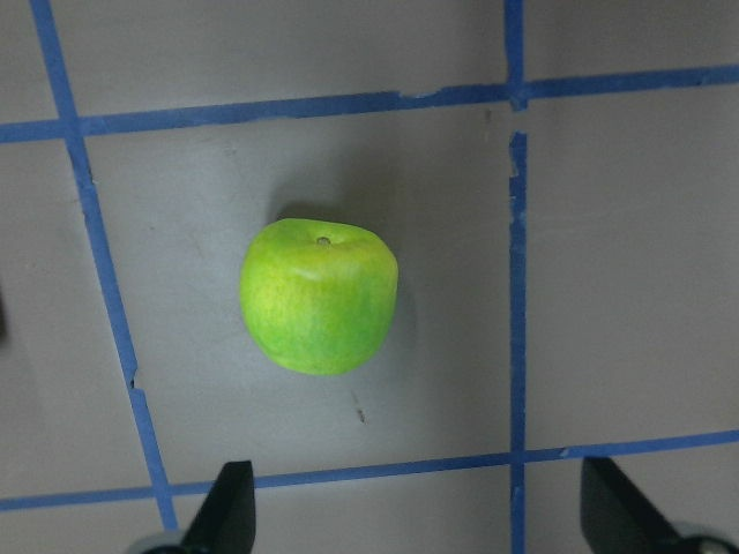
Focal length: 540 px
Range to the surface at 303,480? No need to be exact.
365 mm.
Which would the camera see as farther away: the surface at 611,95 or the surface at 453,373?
The surface at 453,373.
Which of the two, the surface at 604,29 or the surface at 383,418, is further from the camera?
The surface at 383,418.
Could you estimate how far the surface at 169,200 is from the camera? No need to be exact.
297 mm.
